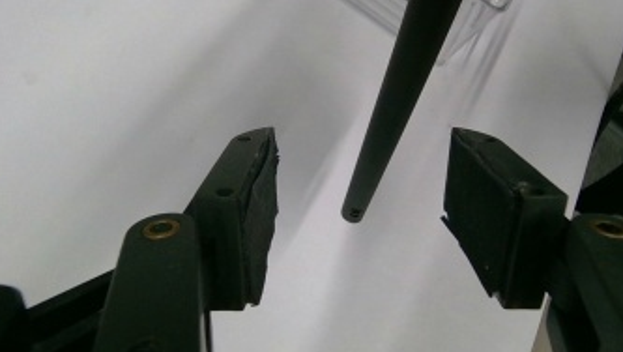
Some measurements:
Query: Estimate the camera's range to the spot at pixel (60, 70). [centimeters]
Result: Somewhere near 24.8 centimeters.
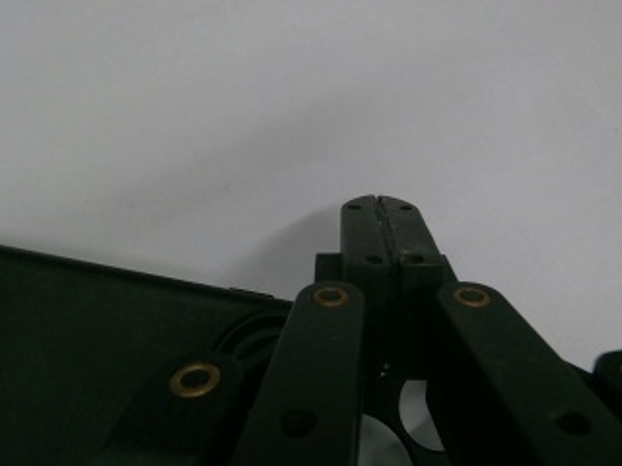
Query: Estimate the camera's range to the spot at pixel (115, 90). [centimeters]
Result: Somewhere near 12.5 centimeters.
